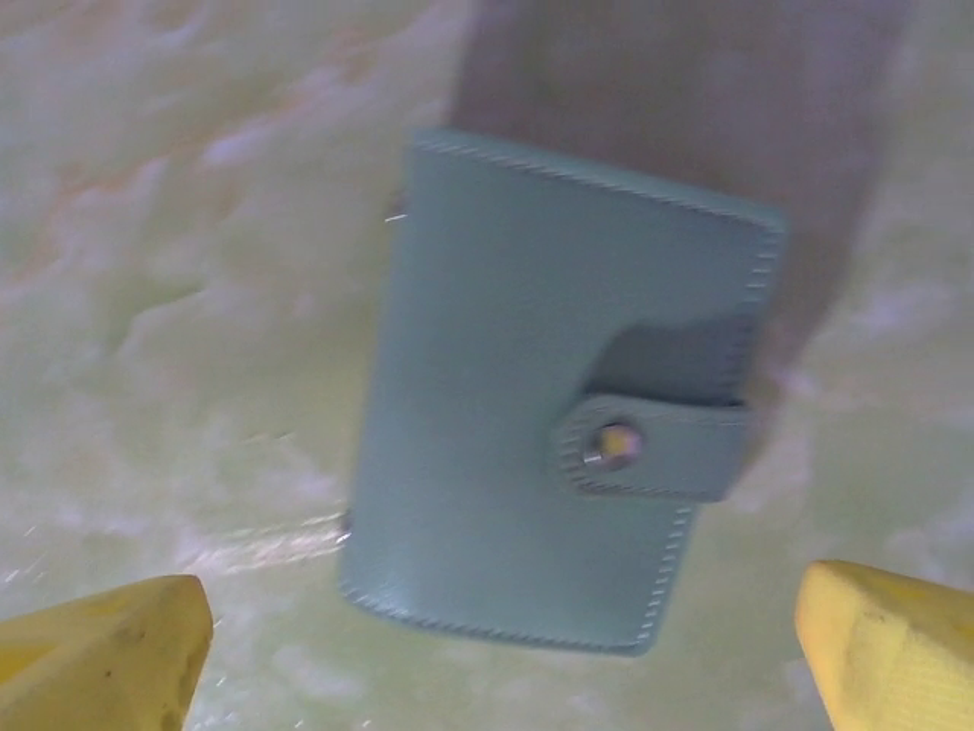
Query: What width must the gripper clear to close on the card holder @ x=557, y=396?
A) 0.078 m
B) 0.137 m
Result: A) 0.078 m
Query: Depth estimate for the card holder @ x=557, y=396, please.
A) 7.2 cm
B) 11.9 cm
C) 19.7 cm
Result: B) 11.9 cm
